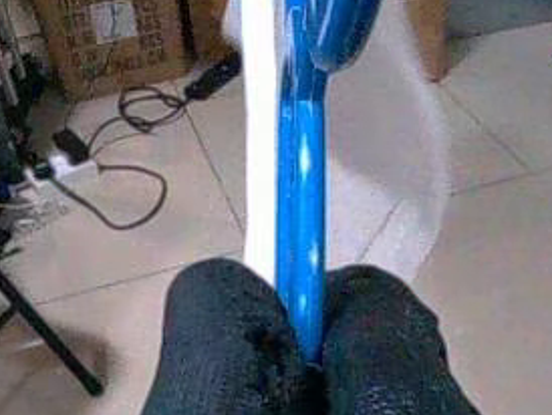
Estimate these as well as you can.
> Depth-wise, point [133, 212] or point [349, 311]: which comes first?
I'd say point [349, 311].
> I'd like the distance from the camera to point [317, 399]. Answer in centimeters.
Its depth is about 8 cm.
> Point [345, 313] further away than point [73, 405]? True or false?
False
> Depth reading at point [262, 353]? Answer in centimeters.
The depth is 7 cm.
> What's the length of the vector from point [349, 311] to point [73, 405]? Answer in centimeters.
About 118 cm, straight-line.
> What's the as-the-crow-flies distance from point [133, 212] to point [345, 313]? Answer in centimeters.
I get 149 cm.
